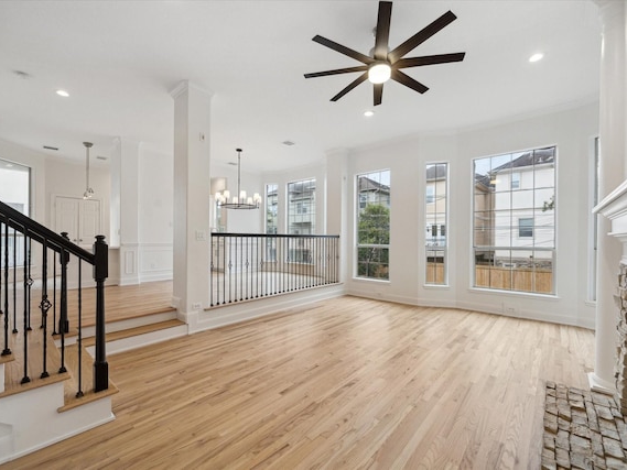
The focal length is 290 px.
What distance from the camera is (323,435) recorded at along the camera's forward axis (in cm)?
193

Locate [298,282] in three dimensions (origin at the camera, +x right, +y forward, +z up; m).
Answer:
(-0.32, 6.18, -1.00)

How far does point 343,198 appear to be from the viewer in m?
6.56

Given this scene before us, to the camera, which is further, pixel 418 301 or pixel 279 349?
pixel 418 301

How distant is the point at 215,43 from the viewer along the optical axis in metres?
3.00

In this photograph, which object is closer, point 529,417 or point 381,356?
point 529,417

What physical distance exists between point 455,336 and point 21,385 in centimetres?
423

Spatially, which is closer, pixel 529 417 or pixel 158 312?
pixel 529 417

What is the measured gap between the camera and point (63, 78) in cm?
363

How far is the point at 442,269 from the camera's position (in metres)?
5.53

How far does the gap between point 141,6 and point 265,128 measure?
2950 millimetres

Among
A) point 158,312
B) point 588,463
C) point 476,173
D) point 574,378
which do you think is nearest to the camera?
point 588,463

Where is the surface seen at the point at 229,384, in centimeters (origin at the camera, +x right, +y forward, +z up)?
(-73, 255, -131)

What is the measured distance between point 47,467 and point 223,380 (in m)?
1.20

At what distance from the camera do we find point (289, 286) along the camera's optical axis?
579 centimetres

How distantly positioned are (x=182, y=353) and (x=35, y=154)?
651 centimetres

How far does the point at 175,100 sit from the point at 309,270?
4318 mm

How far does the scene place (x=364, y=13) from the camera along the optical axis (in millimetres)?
2595

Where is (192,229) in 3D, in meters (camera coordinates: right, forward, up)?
(-1.58, 3.79, 0.07)

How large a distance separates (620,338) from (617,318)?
9.1 inches

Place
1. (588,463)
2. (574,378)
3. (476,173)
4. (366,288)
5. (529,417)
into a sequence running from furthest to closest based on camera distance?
(366,288)
(476,173)
(574,378)
(529,417)
(588,463)

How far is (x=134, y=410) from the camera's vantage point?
2.17 m

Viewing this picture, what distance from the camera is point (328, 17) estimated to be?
8.67ft
